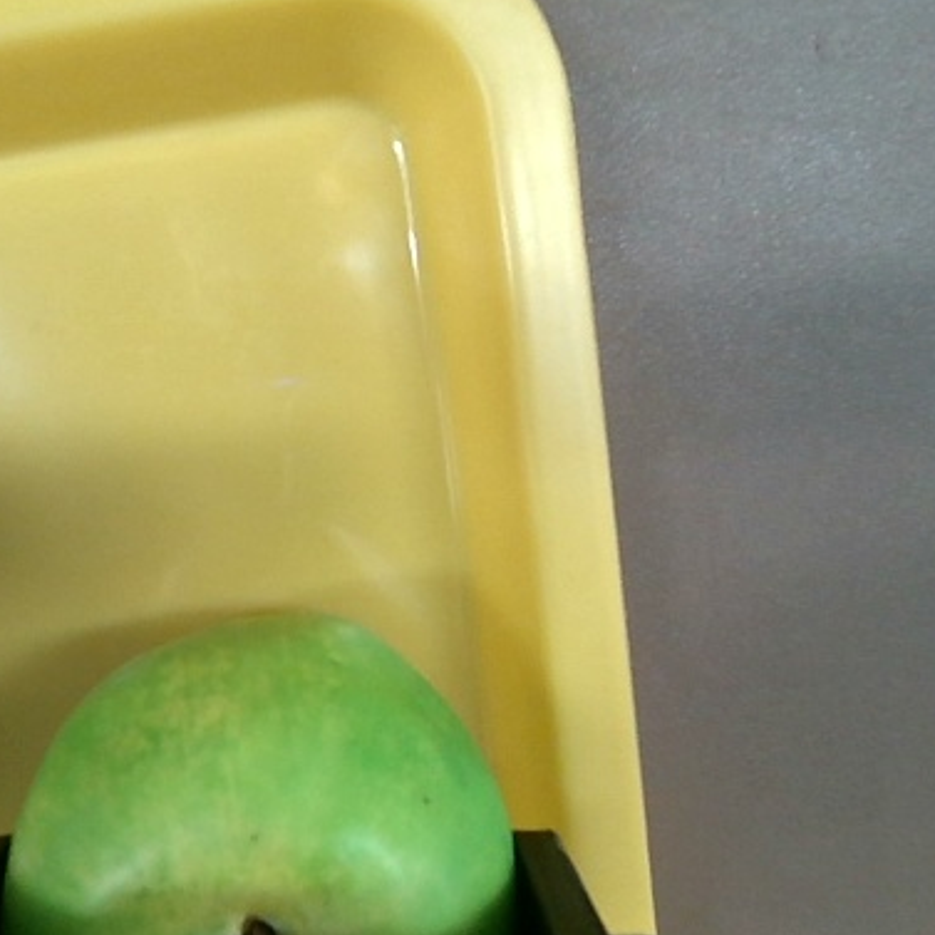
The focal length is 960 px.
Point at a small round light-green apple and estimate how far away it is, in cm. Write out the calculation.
Location: (254, 894)
Endpoints: (11, 858), (514, 858)
Apparent span = 514 - 11 = 503 px
Real span ~ 7.0 cm
Depth = focal length * real span / apparent span = 960 * 7.0 / 503 = 13.4 cm
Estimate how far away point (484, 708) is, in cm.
18.9
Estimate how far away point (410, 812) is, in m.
0.127
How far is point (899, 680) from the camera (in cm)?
19.7
